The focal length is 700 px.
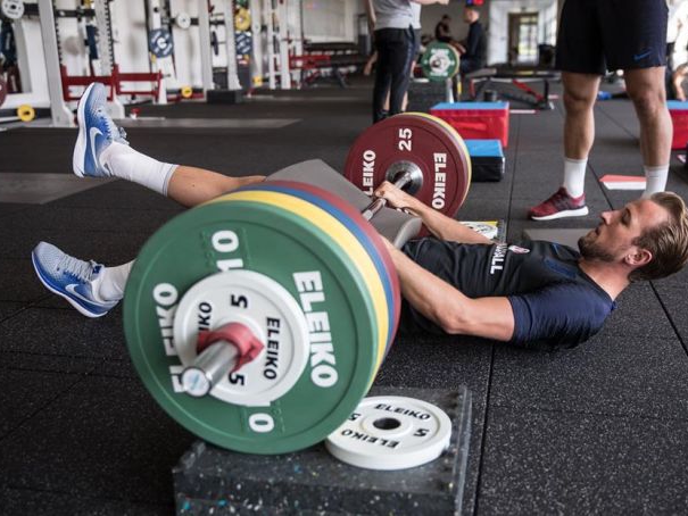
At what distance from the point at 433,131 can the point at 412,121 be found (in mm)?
65

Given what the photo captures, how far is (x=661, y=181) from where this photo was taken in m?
2.16

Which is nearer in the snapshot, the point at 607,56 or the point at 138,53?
the point at 607,56

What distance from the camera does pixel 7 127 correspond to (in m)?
5.66

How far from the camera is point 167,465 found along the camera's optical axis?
3.47 ft

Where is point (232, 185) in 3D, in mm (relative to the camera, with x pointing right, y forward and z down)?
(-249, 1560, -161)

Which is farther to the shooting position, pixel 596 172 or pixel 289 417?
pixel 596 172

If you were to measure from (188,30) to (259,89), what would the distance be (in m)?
1.46

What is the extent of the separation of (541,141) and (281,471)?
415 centimetres

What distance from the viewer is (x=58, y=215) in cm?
271

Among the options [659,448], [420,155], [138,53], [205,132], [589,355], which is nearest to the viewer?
[659,448]

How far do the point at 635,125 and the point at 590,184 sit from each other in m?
2.45

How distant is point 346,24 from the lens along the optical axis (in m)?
17.5

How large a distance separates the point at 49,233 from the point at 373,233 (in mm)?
1879

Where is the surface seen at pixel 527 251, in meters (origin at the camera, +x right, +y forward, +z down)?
(0.38, 1.45, -0.01)

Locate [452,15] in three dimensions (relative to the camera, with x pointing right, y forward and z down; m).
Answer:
(2.96, 19.07, -6.64)

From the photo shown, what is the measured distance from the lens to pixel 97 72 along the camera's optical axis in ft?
24.0

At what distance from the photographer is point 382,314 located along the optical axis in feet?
2.71

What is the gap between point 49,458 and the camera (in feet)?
3.54

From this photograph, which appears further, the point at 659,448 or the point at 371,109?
the point at 371,109

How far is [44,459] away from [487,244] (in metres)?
0.95

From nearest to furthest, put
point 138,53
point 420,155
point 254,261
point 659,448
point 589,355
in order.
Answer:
point 254,261, point 659,448, point 589,355, point 420,155, point 138,53

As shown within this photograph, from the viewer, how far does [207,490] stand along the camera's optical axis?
87 centimetres
